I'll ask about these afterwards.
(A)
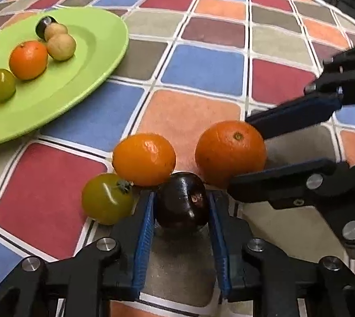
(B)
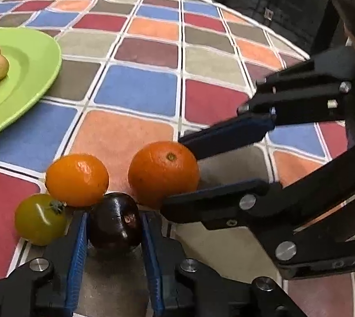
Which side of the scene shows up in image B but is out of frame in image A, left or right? right
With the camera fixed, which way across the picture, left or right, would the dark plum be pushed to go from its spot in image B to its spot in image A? right
